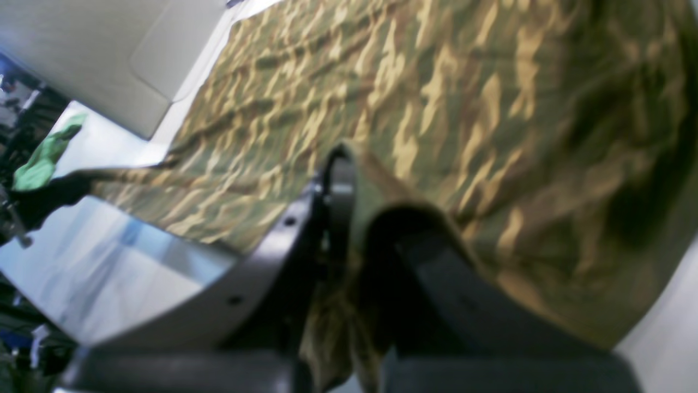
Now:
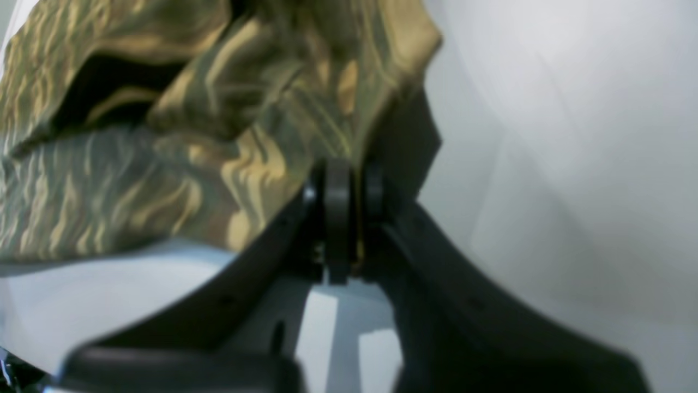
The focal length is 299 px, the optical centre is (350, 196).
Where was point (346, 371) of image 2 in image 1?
out of view
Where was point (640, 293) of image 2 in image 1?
out of view
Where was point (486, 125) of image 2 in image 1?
out of view
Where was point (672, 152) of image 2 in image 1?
out of view
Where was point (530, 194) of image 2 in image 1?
out of view
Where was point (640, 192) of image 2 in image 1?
out of view
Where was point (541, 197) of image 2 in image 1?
out of view
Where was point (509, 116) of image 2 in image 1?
out of view
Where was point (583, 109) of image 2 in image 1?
out of view
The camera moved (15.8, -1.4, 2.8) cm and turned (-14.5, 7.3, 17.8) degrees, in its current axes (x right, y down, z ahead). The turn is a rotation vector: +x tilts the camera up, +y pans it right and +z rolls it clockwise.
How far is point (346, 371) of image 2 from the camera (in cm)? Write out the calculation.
Same point in image 1: out of view, so can't triangulate
Depth ~ 14.1 cm
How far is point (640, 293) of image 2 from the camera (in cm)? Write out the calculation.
Same point in image 1: out of view, so can't triangulate
Depth ~ 10.0 cm
